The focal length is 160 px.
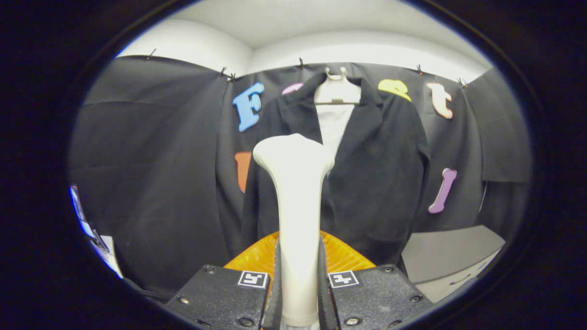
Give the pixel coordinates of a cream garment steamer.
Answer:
(298, 206)

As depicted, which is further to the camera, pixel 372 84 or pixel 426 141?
pixel 372 84

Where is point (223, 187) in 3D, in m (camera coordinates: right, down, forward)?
(-0.434, 0.158, 0.912)

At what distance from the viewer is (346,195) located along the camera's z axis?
279 mm

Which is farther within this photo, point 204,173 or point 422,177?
point 204,173

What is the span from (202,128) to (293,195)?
93.9cm

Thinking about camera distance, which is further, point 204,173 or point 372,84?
point 204,173

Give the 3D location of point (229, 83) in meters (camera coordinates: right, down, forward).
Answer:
(-0.478, -0.696, 0.967)

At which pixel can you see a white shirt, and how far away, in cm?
(334, 127), 31.2 cm

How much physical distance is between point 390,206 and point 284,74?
1.019 m

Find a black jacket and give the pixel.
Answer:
(375, 177)

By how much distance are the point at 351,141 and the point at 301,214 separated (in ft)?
0.698

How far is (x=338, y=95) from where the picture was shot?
328mm

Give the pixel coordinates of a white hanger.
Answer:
(337, 90)

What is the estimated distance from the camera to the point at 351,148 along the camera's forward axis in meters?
0.275

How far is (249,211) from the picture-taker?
35.9 cm

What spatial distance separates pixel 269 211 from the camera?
31.3 cm

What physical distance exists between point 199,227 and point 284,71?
1227 millimetres

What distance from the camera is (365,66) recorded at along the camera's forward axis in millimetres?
712

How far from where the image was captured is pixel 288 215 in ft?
0.372

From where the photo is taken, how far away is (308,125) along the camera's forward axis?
12.76 inches
